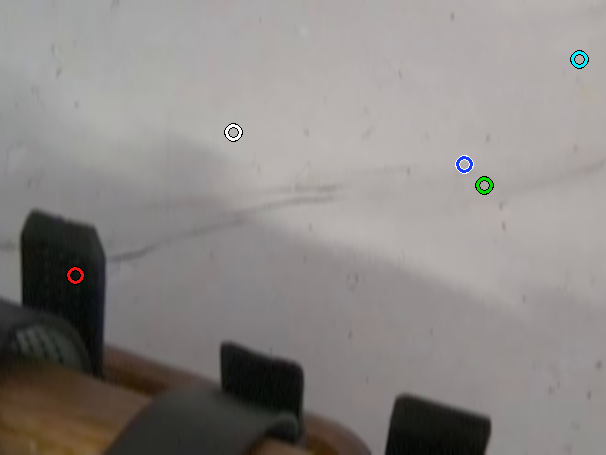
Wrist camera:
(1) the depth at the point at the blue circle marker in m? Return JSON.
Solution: {"value_m": 0.198}
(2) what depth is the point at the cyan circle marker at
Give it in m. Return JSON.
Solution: {"value_m": 0.200}
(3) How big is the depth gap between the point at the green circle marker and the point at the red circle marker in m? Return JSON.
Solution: {"value_m": 0.046}
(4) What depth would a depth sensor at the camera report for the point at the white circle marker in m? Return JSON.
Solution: {"value_m": 0.218}
